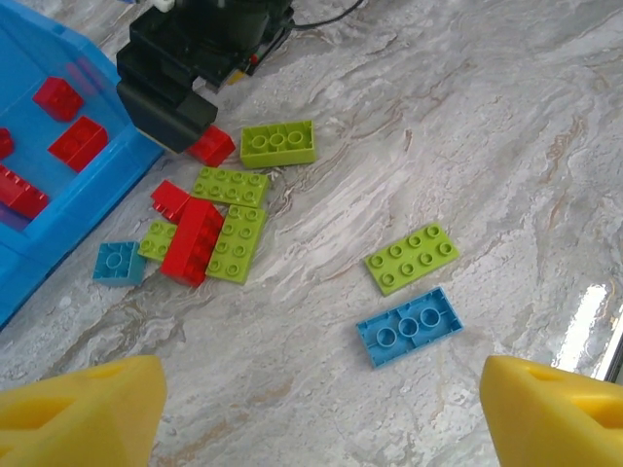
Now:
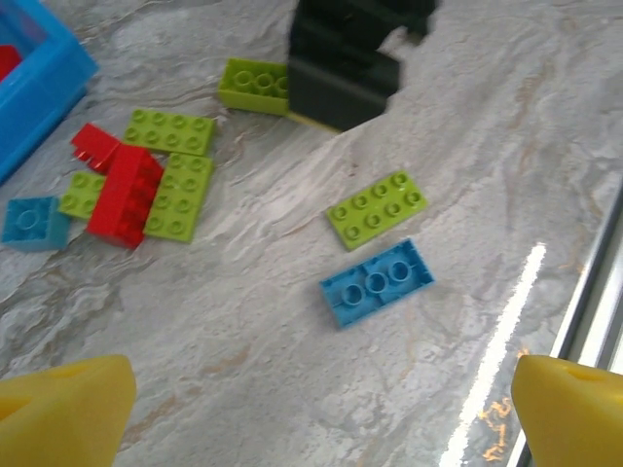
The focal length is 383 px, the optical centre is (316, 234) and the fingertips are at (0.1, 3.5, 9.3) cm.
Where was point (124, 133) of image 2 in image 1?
[192, 188]
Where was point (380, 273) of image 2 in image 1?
[411, 318]
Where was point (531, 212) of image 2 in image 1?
[562, 264]
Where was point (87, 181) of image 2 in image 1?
[161, 229]
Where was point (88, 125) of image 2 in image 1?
[164, 181]
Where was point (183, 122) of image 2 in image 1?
[242, 178]
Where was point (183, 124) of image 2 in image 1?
[242, 179]
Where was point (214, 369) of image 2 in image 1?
[260, 398]
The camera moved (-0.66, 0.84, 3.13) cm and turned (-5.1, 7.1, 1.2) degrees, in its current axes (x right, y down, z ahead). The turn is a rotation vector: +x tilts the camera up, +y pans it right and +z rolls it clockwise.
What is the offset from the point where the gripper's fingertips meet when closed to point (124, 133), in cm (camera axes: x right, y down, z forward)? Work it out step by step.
Same point in image 1: (192, 188)
Lens distortion: small
With the camera's turn undone = (192, 188) rotated by (5.1, -7.1, -1.2) degrees = (133, 153)
Shift in y = 153 − 133 = 20 px
Pixels from centre = 153 − 234 = -81 px
Depth = (focal length × move down − pixels from centre × move ahead) / shift = (383 × 0.84 − (-81) × 3.13) / 20 = (321.72 − (-253.53)) / 20 = 575.25 / 20 = 28.8 cm
Right of the camera ≈ -14.6 cm
Down from the camera ≈ -7.6 cm
From the fingertips = (right, down, depth) − fingertips = (-14.6, -7.6, 28.8) − (0.1, 3.5, 9.3) = (-14.7, -11.1, 19.5) cm
Between the fingers? no
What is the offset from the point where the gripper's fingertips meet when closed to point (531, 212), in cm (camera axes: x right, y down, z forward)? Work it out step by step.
Same point in image 1: (562, 264)
Lens distortion: small
With the camera's turn undone = (562, 264) rotated by (5.1, -7.1, -1.2) degrees = (499, 225)
Shift in x = 499 − 531 = -32 px
Pixels from centre = 499 − 316 = 183 px
Depth = (focal length × move right − pixels from centre × move ahead) / shift = (383 × (-0.66) − 183 × 3.13) / (-32) = (-252.78 − 572.79) / (-32) = -825.57 / (-32) = 25.8 cm
Right of the camera = (x − centre x) × depth / focal length = (531 − 316) × 25.8 / 383 = 14.5 cm
Down from the camera = (y − centre y) × depth / focal length = (212 − 234) × 25.8 / 383 = -1.5 cm
From the fingertips = (right, down, depth) − fingertips = (14.5, -1.5, 25.8) − (0.1, 3.5, 9.3) = (14.4, -5.0, 16.5) cm
Between the fingers? no
